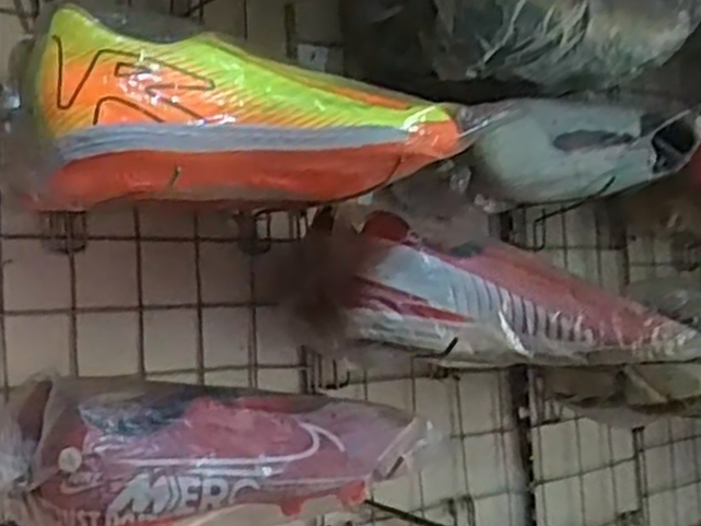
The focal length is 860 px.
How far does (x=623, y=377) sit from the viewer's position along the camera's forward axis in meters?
0.750

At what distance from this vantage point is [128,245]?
0.617m

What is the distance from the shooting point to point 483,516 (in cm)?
82.0

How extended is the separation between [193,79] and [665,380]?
1.542 feet

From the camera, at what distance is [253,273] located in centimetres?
68.0

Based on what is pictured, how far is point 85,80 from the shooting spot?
43.5 centimetres

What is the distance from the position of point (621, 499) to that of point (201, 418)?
622 millimetres

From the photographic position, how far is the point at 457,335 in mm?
571

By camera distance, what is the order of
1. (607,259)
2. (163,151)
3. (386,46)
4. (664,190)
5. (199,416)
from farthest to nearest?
1. (607,259)
2. (664,190)
3. (386,46)
4. (199,416)
5. (163,151)

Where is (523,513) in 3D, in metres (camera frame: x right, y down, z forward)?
(0.169, 0.246, 0.856)

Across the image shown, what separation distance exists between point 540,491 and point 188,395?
486 mm

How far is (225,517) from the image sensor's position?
0.647m

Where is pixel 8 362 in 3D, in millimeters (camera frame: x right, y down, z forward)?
(-230, 67, 562)

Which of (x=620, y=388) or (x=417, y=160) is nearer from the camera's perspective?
(x=417, y=160)

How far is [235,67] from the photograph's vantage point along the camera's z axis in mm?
468

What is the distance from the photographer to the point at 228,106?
45.6 centimetres

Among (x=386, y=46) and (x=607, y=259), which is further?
(x=607, y=259)

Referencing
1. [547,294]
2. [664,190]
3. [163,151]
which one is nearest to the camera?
[163,151]

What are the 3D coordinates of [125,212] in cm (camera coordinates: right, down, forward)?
(-16.5, -3.7, 61.8)

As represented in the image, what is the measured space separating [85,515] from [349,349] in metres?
0.200

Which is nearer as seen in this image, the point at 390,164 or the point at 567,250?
the point at 390,164

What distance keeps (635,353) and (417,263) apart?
0.185 meters

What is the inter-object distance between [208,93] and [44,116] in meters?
0.086
